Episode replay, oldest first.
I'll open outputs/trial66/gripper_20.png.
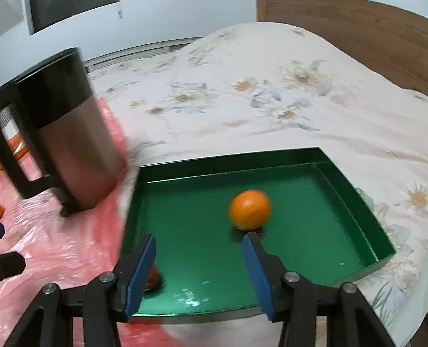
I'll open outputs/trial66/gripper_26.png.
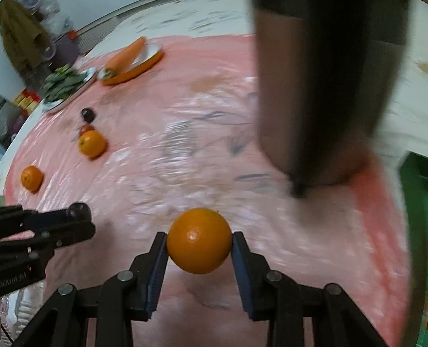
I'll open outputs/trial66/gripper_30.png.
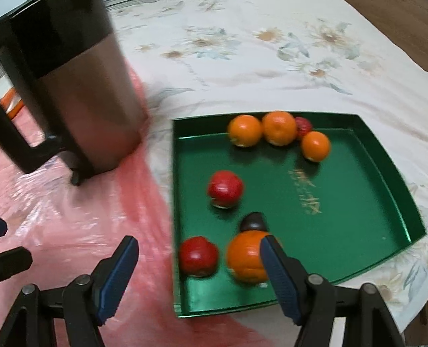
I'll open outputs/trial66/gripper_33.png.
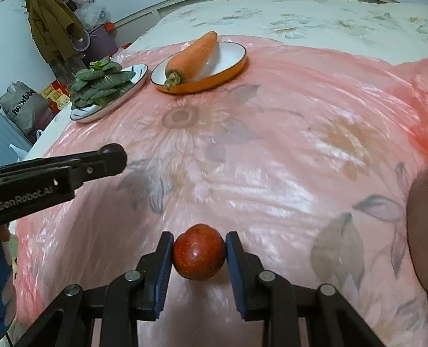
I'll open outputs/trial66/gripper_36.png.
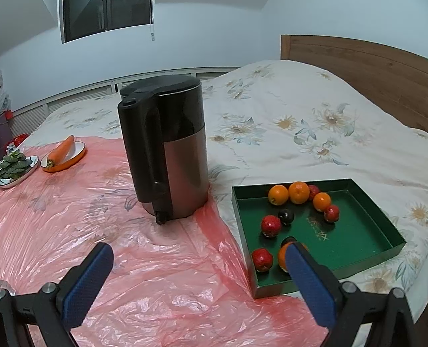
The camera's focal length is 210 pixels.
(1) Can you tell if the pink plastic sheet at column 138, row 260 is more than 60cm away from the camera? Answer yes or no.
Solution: no
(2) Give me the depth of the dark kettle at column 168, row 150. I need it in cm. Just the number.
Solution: 29.9
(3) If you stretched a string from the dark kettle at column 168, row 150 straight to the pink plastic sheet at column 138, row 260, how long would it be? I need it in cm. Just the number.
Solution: 17.0
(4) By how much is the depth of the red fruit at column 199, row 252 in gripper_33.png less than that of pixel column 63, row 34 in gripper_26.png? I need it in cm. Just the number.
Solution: 117.8
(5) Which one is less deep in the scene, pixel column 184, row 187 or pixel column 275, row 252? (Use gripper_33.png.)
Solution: pixel column 275, row 252
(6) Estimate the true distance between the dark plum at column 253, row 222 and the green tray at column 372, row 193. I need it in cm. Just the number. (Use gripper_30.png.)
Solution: 18.6
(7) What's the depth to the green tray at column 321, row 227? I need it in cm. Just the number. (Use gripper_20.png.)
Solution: 23.1
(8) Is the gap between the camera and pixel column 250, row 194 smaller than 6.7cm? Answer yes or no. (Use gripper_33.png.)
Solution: no
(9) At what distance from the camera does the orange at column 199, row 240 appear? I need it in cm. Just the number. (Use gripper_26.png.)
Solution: 9.7
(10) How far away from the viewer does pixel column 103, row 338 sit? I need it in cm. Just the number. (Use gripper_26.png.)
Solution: 4.0
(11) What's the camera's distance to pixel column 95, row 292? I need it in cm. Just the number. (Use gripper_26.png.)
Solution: 6.5
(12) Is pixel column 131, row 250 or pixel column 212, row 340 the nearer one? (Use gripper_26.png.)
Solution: pixel column 212, row 340
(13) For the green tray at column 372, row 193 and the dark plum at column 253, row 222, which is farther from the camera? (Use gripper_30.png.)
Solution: green tray
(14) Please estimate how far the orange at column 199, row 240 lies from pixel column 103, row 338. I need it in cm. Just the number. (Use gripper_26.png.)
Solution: 6.5
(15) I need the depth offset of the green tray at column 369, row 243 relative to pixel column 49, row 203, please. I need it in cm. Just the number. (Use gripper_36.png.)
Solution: -7.8
